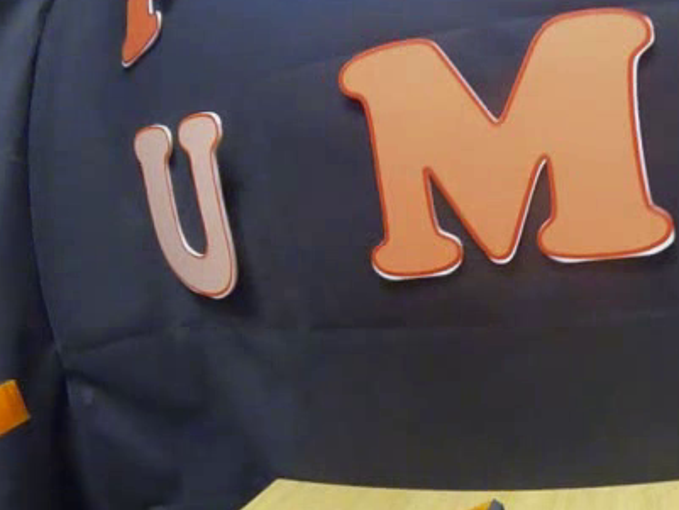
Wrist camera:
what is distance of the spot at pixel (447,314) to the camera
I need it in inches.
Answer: 25.7in
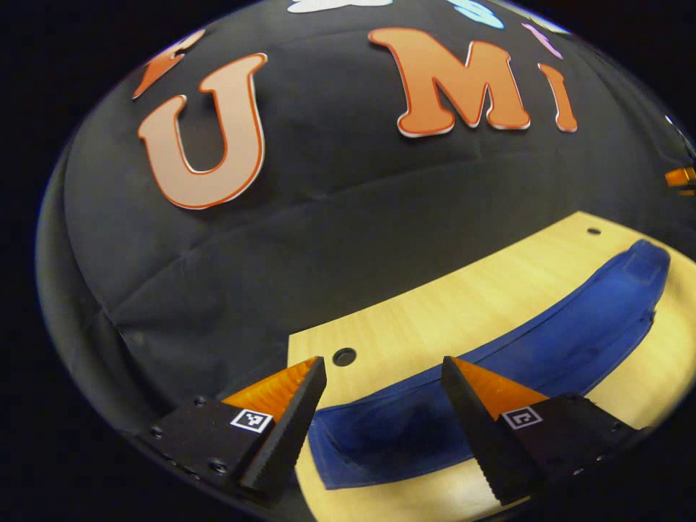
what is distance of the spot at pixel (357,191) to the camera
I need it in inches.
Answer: 12.9in
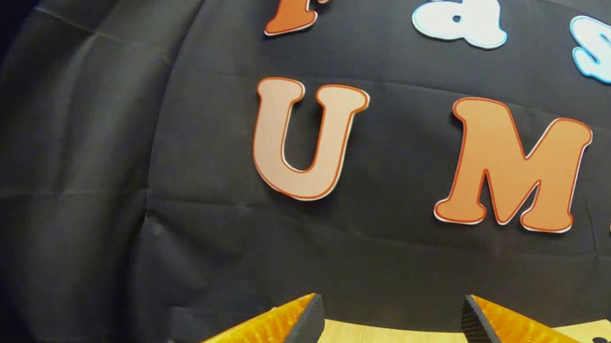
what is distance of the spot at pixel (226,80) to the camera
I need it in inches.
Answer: 21.5in
